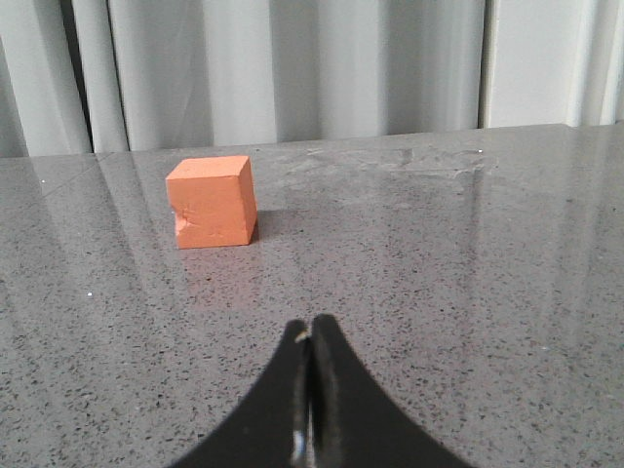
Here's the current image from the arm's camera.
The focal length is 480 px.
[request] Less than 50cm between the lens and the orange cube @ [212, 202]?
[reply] Yes
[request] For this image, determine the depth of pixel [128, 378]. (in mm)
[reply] 255mm
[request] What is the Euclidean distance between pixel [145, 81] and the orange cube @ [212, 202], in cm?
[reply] 39.9cm
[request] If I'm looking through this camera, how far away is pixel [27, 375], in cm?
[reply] 26.3cm
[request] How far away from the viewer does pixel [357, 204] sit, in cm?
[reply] 46.9cm
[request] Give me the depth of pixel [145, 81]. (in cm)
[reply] 69.9cm
